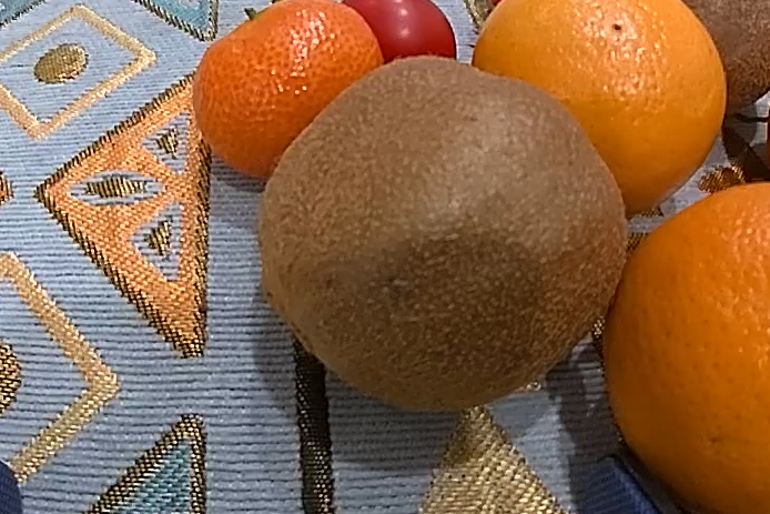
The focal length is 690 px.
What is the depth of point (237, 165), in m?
0.144
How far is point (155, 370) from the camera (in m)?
0.129
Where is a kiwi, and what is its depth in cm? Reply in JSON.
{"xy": [439, 229], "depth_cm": 9.1}
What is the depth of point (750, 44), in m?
0.136
